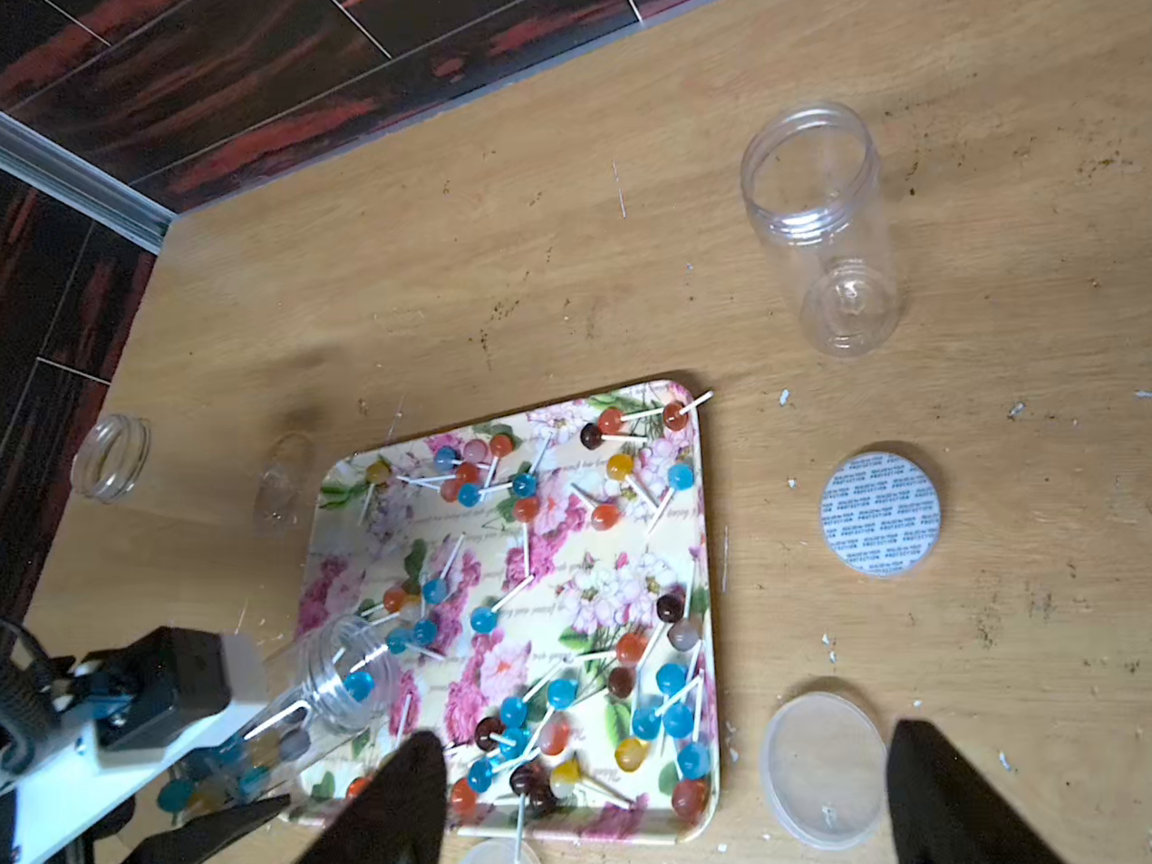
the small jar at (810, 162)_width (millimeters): 47
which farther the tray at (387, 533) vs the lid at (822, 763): tray
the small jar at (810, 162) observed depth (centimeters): 24
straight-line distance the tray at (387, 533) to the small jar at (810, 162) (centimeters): 35
